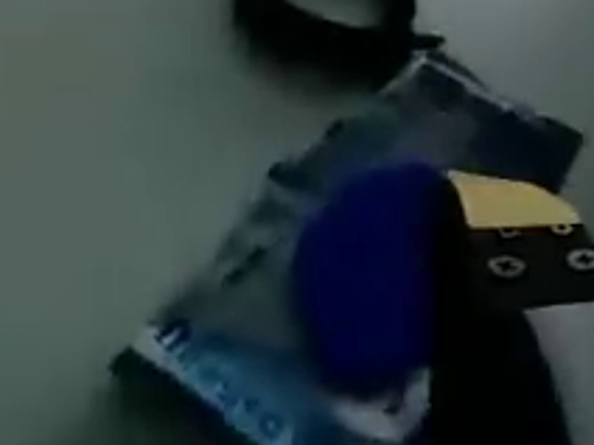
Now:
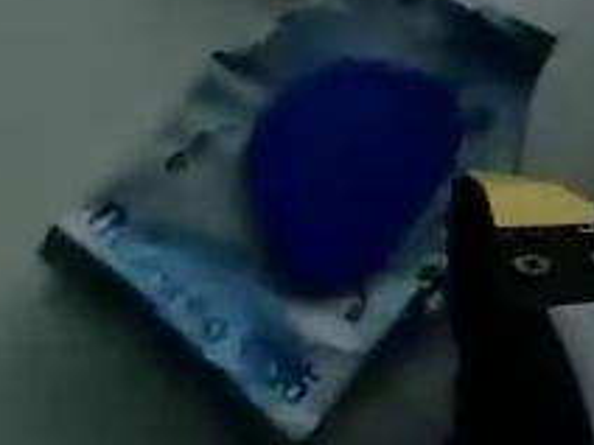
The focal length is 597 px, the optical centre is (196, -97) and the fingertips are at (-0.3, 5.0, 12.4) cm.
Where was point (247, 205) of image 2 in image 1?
[298, 312]
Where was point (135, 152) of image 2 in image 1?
[198, 271]
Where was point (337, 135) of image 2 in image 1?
[380, 243]
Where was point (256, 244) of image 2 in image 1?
[307, 349]
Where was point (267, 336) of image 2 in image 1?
[317, 431]
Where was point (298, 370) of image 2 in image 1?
out of view
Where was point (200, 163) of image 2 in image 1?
[256, 277]
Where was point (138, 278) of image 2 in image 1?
[203, 388]
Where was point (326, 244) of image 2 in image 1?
[371, 347]
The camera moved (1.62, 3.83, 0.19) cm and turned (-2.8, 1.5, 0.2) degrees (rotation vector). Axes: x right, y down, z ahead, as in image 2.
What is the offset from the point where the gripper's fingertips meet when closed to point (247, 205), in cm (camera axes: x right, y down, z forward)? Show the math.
Same point in image 1: (298, 312)
Lens distortion: too large to triangulate
Depth by eye ≈ 18.4 cm
Right of the camera ≈ 1.8 cm
Down from the camera ≈ 10.3 cm
From the fingertips = (right, down, depth) - fingertips = (1.8, 10.3, 18.4) - (-0.3, 5.0, 12.4) = (2.1, 5.3, 6.0) cm
If I closed now, would that point be between the fingertips? no
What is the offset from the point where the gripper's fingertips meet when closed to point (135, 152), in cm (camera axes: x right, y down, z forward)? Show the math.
Same point in image 1: (198, 271)
Lens distortion: too large to triangulate
Depth by eye ≈ 19.2 cm
Right of the camera ≈ -2.1 cm
Down from the camera ≈ 8.6 cm
From the fingertips = (right, down, depth) - fingertips = (-2.1, 8.6, 19.2) - (-0.3, 5.0, 12.4) = (-1.8, 3.6, 6.8) cm
If I closed now, would that point be between the fingertips? no
